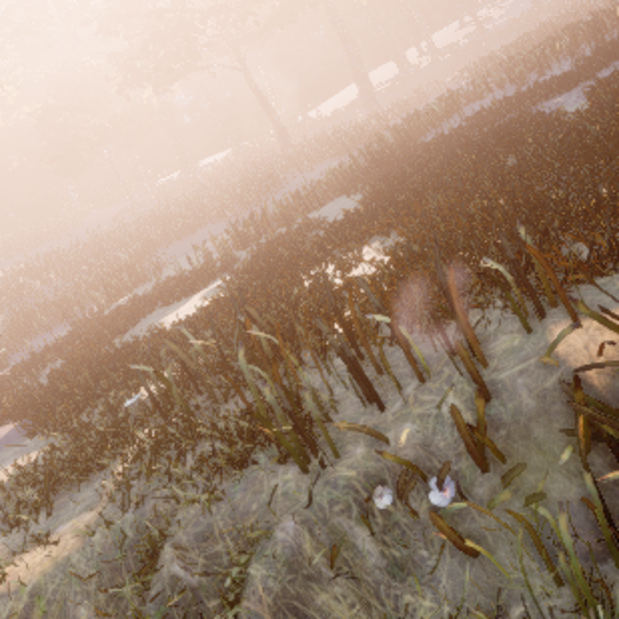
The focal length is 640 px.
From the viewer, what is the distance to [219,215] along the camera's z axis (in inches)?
1435

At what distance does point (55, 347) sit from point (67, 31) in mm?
37821

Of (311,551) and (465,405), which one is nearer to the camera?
(311,551)

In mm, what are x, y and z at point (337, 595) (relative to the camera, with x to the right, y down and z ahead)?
(235, 2088, 5333)

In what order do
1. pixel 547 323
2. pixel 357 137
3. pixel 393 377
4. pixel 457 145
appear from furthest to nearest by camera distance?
pixel 357 137 → pixel 457 145 → pixel 393 377 → pixel 547 323

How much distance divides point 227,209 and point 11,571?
28832 mm

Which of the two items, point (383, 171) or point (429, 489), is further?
point (383, 171)

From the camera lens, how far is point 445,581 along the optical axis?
552cm

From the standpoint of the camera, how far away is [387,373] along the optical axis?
651 centimetres

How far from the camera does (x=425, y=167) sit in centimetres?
1652

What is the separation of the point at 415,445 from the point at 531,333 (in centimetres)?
151

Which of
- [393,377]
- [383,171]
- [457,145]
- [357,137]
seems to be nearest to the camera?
[393,377]

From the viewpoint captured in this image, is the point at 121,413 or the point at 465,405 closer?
the point at 465,405

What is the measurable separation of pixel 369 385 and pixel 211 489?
1.92m

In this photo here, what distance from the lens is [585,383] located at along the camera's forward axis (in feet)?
18.2

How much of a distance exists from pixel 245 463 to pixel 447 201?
6663 millimetres

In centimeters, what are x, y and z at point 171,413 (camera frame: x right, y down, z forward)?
(-184, 131, 920)

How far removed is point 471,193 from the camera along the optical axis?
36.1ft

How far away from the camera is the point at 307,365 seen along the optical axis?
26.3 feet

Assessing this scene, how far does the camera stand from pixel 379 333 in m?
8.31

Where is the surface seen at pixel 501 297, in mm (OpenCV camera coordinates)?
(2172, -178, 7182)

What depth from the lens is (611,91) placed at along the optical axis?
12.7 metres

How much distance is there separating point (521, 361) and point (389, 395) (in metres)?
1.40
